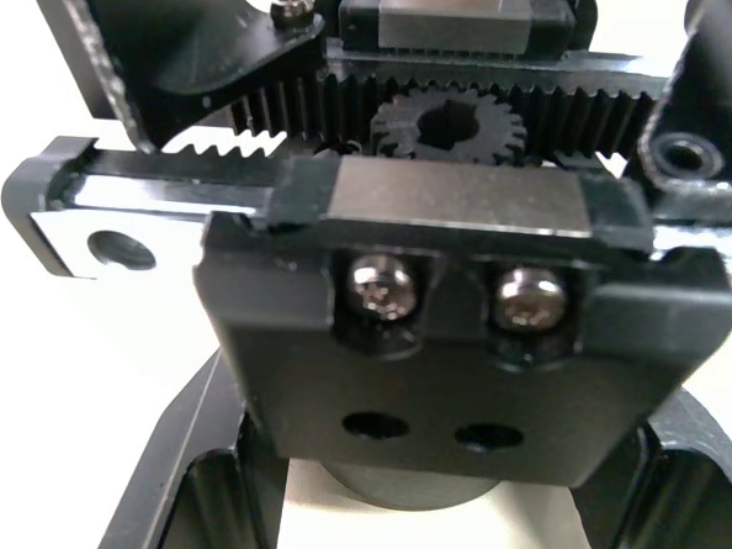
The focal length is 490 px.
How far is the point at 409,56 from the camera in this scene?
0.07m

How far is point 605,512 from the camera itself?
0.08 metres

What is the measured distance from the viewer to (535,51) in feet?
0.24

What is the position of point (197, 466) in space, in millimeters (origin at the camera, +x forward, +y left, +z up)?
(63, 22, -25)

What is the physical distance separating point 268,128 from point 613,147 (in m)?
0.05

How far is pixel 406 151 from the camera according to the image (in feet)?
0.20

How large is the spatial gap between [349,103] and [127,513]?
6.2 centimetres

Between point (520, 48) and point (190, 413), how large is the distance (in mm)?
73

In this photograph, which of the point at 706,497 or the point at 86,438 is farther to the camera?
the point at 86,438

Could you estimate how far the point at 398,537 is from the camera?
82 mm

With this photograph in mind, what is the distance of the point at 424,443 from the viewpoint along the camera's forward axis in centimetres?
6.1

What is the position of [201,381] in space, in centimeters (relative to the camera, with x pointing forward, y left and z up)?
(7.9, 2.7, -1.7)

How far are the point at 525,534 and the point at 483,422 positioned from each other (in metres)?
0.04

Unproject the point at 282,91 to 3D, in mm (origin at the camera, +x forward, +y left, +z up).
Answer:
(70, 12, 26)

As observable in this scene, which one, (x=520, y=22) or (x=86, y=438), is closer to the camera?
(x=520, y=22)

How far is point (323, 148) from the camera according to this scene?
2.96 inches

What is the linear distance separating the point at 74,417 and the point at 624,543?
0.10 meters

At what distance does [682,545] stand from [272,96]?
0.09 meters

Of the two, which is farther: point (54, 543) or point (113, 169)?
point (54, 543)

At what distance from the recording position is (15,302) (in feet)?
0.38

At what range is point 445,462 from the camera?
0.07 meters
